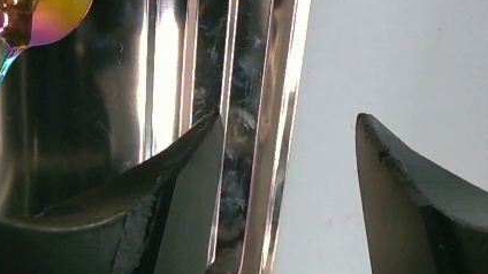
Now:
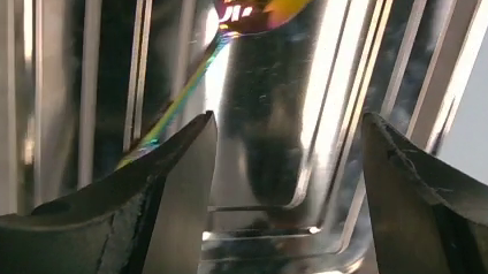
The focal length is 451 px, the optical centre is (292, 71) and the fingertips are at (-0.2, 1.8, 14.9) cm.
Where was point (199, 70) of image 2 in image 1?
out of view
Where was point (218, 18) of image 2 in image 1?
out of view
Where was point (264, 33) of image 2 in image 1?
[53, 43]
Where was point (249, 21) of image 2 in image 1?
[9, 31]
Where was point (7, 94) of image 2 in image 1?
out of view
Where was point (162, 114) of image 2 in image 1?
out of view
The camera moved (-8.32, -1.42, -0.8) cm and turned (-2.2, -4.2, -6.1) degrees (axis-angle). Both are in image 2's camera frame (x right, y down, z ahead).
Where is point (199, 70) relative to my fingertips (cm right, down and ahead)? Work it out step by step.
Same point in image 1: out of view, so can't triangulate
Estimated depth ≈ 24.0 cm
Right of the camera = (x − centre x) × depth / focal length = (199 − 292) × 24.0 / 451 = -4.9 cm
Down from the camera = (y − centre y) × depth / focal length = (70 − 71) × 24.0 / 451 = -0.1 cm
Offset = (right, down, depth) − fingertips = (-4.9, -0.1, 24.0) − (-0.2, 1.8, 14.9) = (-4.7, -1.9, 9.1) cm
Would closing now pinch that exact spot? no
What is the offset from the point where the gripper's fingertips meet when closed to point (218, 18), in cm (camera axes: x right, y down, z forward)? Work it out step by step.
Same point in image 1: out of view, so can't triangulate
Estimated depth ≈ 21.8 cm
Right of the camera = (x − centre x) × depth / focal length = (218 − 292) × 21.8 / 451 = -3.6 cm
Down from the camera = (y − centre y) × depth / focal length = (18 − 71) × 21.8 / 451 = -2.6 cm
Offset = (right, down, depth) − fingertips = (-3.6, -2.6, 21.8) − (-0.2, 1.8, 14.9) = (-3.4, -4.4, 6.9) cm
Would closing now pinch that exact spot? no
